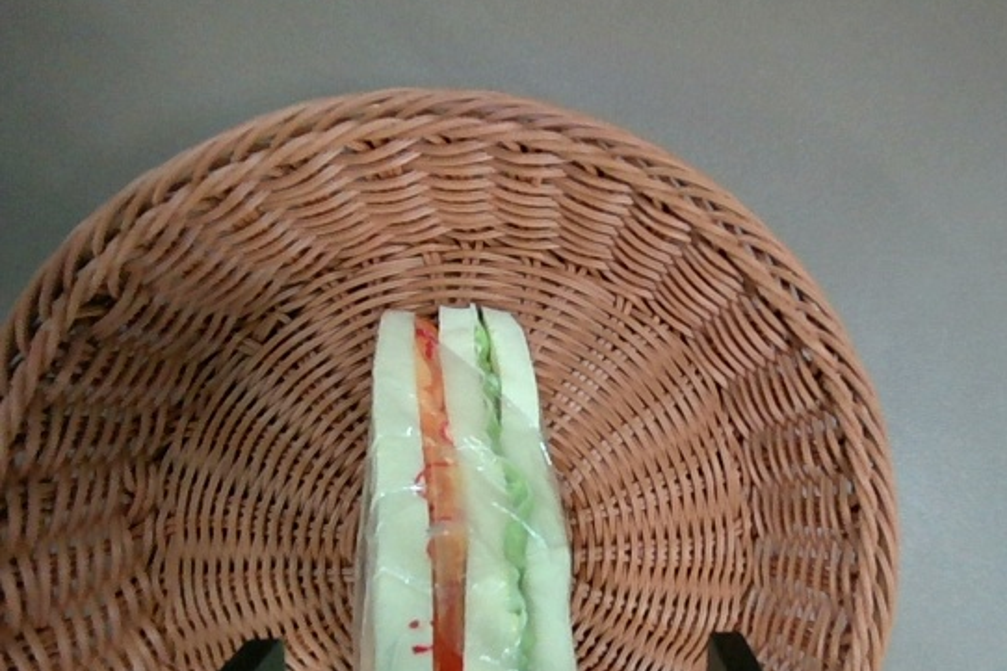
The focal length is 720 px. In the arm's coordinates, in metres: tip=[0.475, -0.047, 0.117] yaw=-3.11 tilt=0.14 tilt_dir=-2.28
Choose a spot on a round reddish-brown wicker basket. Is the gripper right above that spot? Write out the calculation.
Round reddish-brown wicker basket: at (742, 411)
Going straight down, the gripper lands at: (545, 620)
Offset right in the image ≈ 0.075 m
Offset up in the image ≈ 0.042 m
Image right, in the arm's axes = (cos(yaw), sin(yaw)) = (cos(-3.11), sin(-3.11)) = (-1.000, -0.032)
Image up, in the arm's axes = (-sin(yaw), cos(yaw)) = (0.032, -1.000)
Move = offset right × image right + offset up × image up = 0.075 × (-1.000, -0.032) + 0.042 × (0.032, -1.000) = (-0.074, -0.044) m
Goal = tip + move = (0.475, -0.047) + (-0.074, -0.044) = (0.401, -0.091) m
Length of the move = √((-0.074)² + (-0.044)²) = 0.086 m
Lined up (within 0.02 m)? 0.086 ≥ 0.02, so no
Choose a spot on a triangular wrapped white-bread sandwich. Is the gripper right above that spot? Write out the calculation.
Triangular wrapped white-bread sandwich: at (463, 565)
Going straight down, the gripper lands at: (545, 620)
Offset right in the image ≈ -0.019 m
Offset up in the image ≈ 0.013 m
Image right, in the arm's axes = (cos(yaw), sin(yaw)) = (cos(-3.11), sin(-3.11)) = (-1.000, -0.032)
Image up, in the arm's axes = (-sin(yaw), cos(yaw)) = (0.032, -1.000)
Move = offset right × image right + offset up × image up = -0.019 × (-1.000, -0.032) + 0.013 × (0.032, -1.000) = (0.019, -0.012) m
Goal = tip + move = (0.475, -0.047) + (0.019, -0.012) = (0.494, -0.059) m
Length of the move = √(0.019² + (-0.012)²) = 0.022 m
Lined up (within 0.02 m)? 0.022 ≥ 0.02, so no
